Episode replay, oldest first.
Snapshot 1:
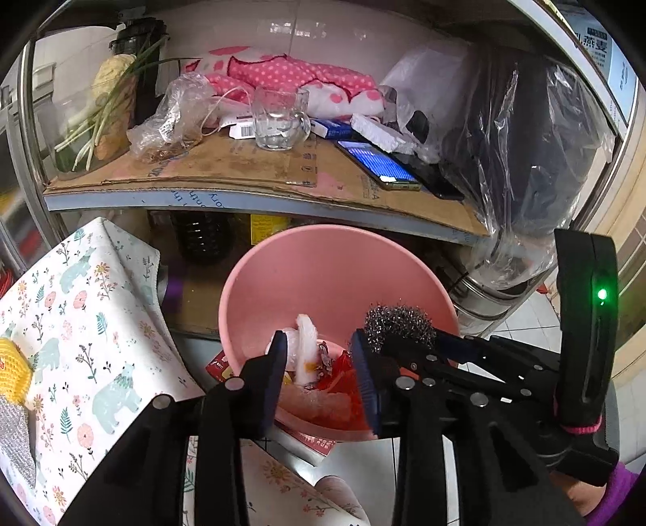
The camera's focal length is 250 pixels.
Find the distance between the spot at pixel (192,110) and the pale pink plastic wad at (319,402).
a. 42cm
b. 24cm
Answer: a.
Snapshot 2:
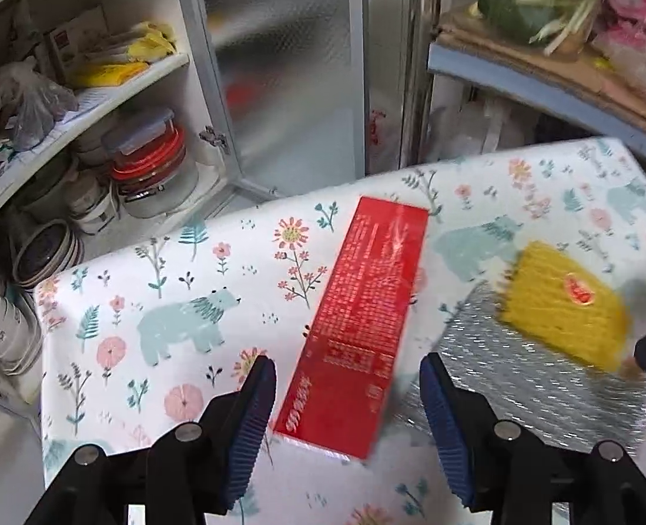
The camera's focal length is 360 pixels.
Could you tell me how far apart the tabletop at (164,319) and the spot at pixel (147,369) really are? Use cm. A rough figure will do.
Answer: 3cm.
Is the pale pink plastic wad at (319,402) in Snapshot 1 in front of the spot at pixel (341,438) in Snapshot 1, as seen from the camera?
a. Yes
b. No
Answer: b.
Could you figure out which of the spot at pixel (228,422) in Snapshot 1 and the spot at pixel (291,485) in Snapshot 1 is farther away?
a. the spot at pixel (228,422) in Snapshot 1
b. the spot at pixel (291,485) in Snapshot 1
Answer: b.
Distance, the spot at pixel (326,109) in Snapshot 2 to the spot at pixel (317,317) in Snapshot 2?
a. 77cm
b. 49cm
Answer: b.
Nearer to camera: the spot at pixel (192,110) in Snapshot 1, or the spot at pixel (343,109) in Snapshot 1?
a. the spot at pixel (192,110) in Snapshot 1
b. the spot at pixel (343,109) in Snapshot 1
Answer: a.
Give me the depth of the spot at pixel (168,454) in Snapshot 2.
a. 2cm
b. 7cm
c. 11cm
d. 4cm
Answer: b.
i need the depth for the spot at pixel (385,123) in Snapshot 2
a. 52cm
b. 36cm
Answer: a.
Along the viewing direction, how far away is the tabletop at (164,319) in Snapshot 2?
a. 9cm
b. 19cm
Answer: b.
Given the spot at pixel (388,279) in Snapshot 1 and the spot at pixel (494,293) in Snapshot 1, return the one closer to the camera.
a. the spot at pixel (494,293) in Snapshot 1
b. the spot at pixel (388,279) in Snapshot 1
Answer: b.
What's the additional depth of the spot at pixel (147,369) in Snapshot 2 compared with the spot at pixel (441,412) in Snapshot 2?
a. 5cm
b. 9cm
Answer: b.
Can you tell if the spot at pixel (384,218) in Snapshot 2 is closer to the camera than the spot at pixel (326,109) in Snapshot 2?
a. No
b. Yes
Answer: b.
